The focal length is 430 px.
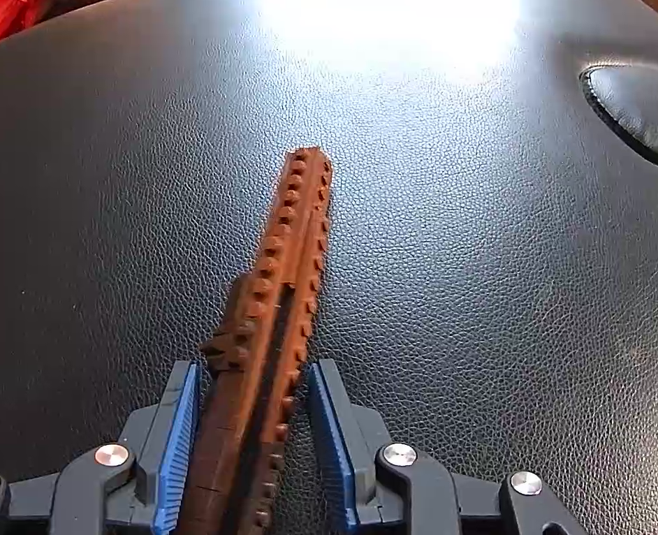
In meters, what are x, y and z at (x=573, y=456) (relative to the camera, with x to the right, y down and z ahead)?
(0.081, 0.059, 0.112)

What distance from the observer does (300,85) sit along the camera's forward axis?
21.8cm

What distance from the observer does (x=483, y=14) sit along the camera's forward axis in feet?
0.885

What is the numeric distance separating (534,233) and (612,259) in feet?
0.126

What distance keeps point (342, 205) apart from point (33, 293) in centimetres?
13.6

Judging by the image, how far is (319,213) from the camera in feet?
0.492

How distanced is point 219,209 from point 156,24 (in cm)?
22.0

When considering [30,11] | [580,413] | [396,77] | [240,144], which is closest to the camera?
[580,413]

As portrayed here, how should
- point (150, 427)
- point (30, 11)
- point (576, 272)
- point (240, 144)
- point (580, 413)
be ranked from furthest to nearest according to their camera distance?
point (30, 11) > point (240, 144) > point (576, 272) > point (580, 413) > point (150, 427)

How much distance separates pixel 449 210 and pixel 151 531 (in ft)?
0.490

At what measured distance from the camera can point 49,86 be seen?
0.812 feet

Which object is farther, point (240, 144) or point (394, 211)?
point (240, 144)

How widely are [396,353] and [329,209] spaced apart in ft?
0.209

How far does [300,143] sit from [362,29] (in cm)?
12.3

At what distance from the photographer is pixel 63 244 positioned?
165mm

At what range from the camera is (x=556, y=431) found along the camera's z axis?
11.8cm

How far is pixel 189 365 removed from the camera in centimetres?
11.0

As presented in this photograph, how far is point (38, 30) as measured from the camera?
32.4 centimetres

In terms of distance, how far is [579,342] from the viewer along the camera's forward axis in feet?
0.440

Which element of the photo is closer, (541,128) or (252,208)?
(252,208)

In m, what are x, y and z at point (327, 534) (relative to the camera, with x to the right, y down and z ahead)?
(0.003, 0.075, 0.105)

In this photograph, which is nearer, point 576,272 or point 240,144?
point 576,272

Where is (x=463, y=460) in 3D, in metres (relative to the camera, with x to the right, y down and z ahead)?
(0.042, 0.057, 0.115)
